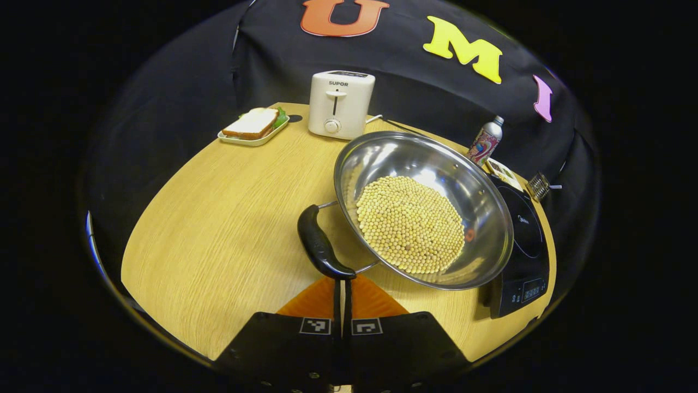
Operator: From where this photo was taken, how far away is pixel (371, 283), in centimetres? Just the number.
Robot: 11.9
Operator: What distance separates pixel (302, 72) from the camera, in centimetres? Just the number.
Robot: 44.3
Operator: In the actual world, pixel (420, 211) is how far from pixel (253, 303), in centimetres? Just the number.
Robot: 25.6
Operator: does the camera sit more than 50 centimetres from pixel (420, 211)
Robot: no
